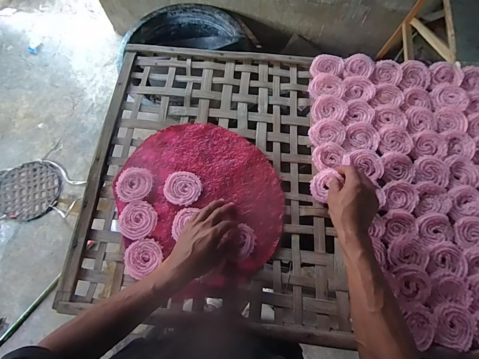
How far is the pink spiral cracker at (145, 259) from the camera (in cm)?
52.8
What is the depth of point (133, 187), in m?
0.572
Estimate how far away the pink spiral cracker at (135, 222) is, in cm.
55.0
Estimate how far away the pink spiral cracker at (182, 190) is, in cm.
57.0
